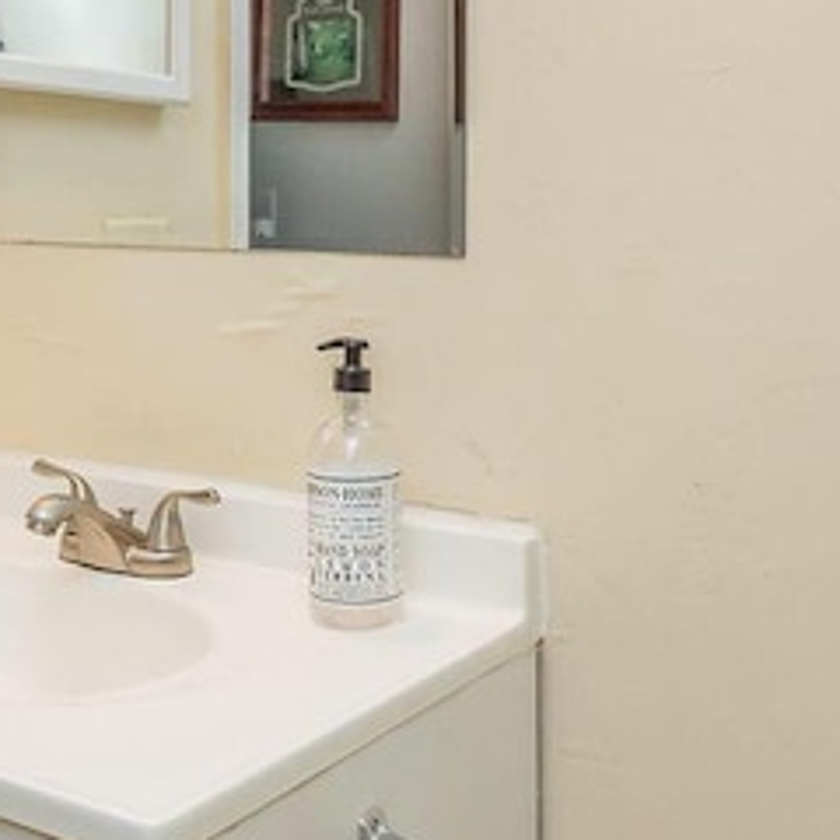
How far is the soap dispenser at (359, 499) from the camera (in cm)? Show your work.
Opposite edges: (353, 335), (353, 626)
Real size ~ 21.8 cm
Apparent size = 626 - 335 = 291 px
Focal length ~ 1530 px
Distance = focal length * real size / apparent size = 1530 * 21.8 / 291 = 114.6 cm
